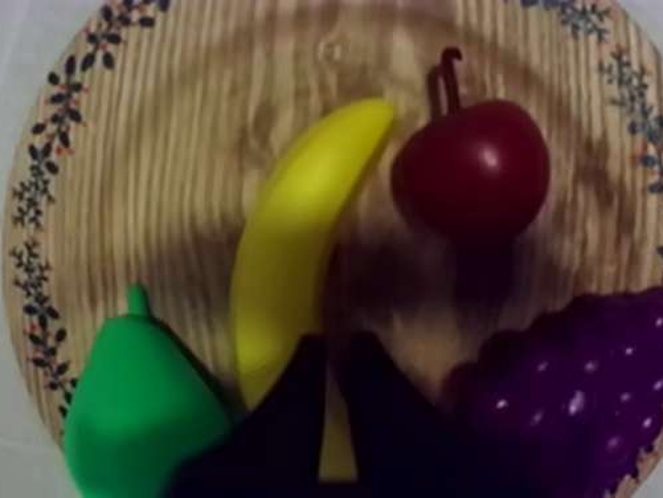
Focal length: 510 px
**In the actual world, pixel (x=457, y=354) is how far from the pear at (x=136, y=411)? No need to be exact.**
5 inches.

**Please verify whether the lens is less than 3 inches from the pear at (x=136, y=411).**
Nope.

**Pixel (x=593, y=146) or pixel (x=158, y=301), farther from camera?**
Pixel (x=158, y=301).

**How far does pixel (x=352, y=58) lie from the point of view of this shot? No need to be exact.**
8 inches.

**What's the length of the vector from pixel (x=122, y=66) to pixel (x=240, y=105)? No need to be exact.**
2 inches.

